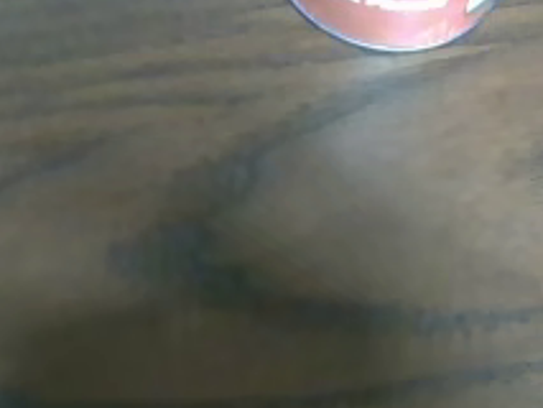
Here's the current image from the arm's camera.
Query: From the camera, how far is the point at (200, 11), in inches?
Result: roughly 9.0 in
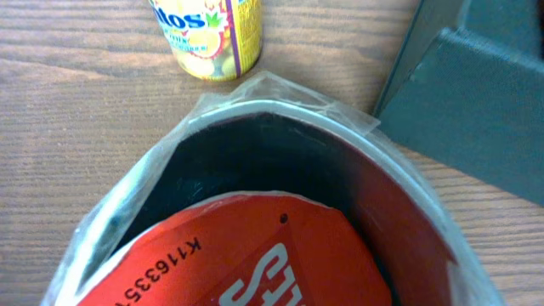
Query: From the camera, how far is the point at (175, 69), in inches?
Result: roughly 7.1 in
